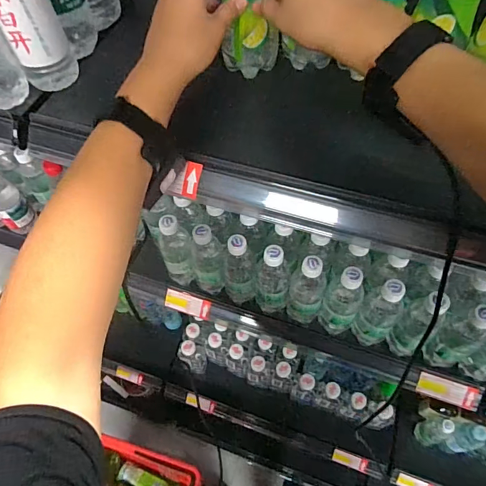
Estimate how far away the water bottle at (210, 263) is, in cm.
70.2
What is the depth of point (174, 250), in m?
0.69
